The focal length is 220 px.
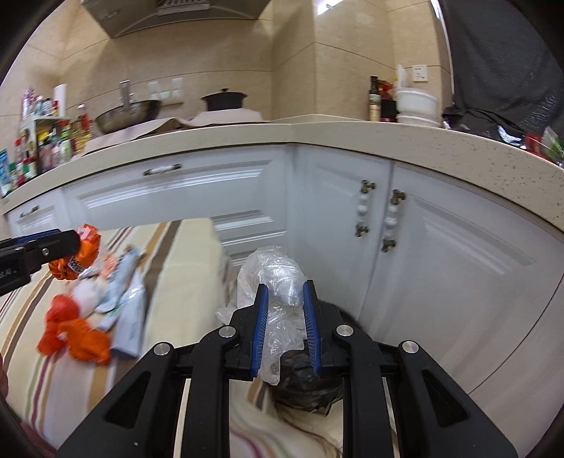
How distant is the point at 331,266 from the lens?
1.972ft

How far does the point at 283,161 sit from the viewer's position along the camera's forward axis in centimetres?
67.1

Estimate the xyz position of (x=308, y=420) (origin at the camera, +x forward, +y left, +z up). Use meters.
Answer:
(0.503, -0.076, -0.585)

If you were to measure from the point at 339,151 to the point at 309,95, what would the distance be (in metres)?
0.418

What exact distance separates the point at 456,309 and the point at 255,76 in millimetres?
1296

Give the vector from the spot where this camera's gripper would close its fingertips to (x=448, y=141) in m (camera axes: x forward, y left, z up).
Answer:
(0.066, -0.207, 0.157)

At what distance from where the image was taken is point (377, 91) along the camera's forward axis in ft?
2.059

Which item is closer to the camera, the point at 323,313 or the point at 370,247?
the point at 323,313

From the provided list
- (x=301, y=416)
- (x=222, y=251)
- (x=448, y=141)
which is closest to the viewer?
(x=448, y=141)

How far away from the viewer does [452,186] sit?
0.758ft

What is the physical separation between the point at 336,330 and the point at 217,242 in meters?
0.356

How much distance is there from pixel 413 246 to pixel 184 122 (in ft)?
2.186

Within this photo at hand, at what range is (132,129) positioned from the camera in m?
0.535

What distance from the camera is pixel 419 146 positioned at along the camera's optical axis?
0.800ft

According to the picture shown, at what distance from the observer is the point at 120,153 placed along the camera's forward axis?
0.440 metres

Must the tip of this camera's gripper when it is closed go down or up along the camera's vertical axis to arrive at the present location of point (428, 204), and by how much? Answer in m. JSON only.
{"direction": "up", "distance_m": 0.087}

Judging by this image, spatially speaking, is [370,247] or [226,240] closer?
[370,247]

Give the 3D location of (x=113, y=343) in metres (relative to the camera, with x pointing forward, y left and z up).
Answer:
(0.146, 0.172, -0.108)

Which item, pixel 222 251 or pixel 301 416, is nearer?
pixel 222 251

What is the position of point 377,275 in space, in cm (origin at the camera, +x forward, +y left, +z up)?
(42.6, -19.7, -8.3)

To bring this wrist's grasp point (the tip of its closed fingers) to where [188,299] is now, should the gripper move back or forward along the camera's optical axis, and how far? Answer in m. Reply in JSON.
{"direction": "forward", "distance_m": 0.116}

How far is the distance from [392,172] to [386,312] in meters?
0.289

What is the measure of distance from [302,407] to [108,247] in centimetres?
61.5

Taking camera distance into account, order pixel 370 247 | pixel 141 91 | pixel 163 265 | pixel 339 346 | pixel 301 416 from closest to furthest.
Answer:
1. pixel 339 346
2. pixel 163 265
3. pixel 370 247
4. pixel 301 416
5. pixel 141 91

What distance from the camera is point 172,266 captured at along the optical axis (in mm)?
310

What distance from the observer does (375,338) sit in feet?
1.481

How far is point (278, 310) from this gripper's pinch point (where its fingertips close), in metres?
0.011
